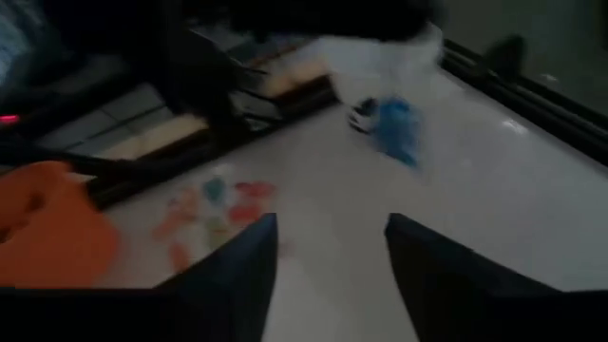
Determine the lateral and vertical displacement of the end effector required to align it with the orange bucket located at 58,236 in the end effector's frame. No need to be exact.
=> left: 27 centimeters and down: 12 centimeters
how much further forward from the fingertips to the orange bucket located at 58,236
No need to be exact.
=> 18 centimeters
